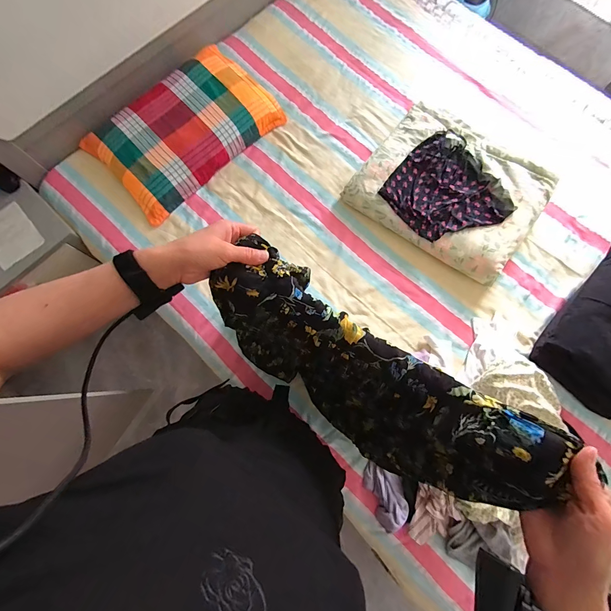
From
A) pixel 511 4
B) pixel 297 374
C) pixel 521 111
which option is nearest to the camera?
pixel 297 374

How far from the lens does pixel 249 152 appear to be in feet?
3.63

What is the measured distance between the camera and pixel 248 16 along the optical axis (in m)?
1.23

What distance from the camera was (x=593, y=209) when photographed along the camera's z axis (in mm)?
1046

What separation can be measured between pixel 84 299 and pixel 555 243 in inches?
52.42

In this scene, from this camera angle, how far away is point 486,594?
0.27 metres

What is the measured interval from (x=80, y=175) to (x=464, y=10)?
65.66 inches

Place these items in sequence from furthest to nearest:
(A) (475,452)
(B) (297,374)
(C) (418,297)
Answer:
1. (C) (418,297)
2. (B) (297,374)
3. (A) (475,452)

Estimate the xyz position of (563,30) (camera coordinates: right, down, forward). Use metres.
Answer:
(1.436, -1.529, 1.676)

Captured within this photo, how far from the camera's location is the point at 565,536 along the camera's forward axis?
0.27 meters

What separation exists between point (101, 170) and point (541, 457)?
4.440 feet

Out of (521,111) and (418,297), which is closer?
(418,297)

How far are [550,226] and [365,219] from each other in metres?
0.65

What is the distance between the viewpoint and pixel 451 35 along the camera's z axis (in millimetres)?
1254

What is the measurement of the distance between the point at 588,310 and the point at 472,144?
2.137 feet

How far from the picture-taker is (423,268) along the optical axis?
40.50 inches

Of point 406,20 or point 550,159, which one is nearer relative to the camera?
point 550,159

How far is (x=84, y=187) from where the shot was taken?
1052mm

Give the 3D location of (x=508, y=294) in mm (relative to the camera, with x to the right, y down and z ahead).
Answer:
(669, -35, 993)

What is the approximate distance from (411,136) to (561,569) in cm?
115.0

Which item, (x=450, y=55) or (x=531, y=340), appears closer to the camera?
(x=531, y=340)

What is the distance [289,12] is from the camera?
48.44 inches

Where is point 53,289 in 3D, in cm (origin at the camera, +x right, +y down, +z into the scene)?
(-24.4, -1.6, 29.2)
